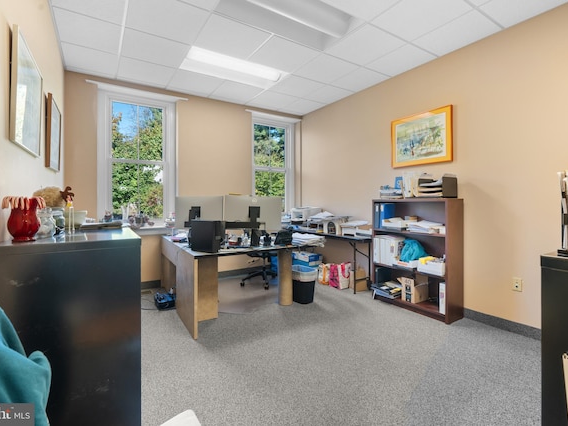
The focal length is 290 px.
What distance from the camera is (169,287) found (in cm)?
391

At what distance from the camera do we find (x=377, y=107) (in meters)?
3.99

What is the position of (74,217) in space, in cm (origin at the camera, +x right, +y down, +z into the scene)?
(-143, 3, 198)

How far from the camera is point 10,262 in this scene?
43.9 inches

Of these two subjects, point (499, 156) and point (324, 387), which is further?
point (499, 156)

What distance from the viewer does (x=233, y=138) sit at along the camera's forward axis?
480 centimetres

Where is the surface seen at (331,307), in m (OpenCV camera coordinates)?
(0.55, 1.10, 3.37)

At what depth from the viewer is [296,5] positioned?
2582 millimetres

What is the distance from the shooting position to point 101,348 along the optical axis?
4.09 feet

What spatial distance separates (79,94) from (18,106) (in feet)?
8.81

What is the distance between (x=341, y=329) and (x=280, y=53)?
298 cm

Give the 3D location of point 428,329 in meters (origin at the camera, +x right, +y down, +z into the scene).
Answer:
(1.38, 1.11, 2.77)

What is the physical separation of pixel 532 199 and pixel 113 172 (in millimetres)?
4815

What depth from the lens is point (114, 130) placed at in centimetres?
404

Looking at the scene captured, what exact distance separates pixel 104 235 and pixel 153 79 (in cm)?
309

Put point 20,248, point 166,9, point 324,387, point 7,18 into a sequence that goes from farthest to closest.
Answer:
point 166,9 → point 324,387 → point 7,18 → point 20,248

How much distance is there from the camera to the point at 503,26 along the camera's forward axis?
2696 mm

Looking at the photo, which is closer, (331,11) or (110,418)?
(110,418)

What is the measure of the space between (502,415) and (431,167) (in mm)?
2469

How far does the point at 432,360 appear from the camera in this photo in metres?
2.22

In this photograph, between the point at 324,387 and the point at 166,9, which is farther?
the point at 166,9

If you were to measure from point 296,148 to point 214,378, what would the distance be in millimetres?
4353

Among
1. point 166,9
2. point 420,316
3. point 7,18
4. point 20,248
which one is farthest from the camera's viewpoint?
point 420,316
